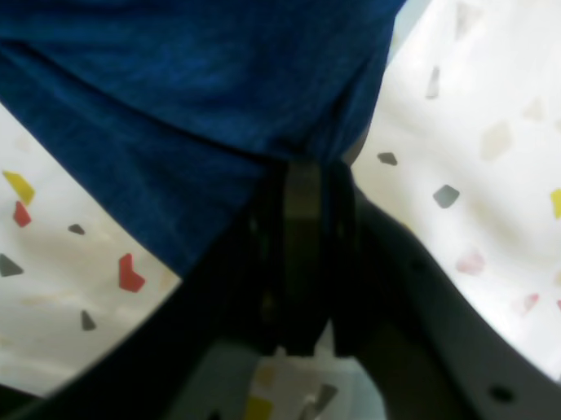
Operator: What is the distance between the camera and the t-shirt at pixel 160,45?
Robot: 12.5 centimeters
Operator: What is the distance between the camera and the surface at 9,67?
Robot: 13.5 centimeters
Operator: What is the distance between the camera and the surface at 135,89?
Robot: 12.8 centimeters
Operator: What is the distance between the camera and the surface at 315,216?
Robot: 9.0 centimeters
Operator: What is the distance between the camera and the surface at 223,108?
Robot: 12.4 centimeters
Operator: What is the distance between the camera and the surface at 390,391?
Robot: 7.9 centimeters
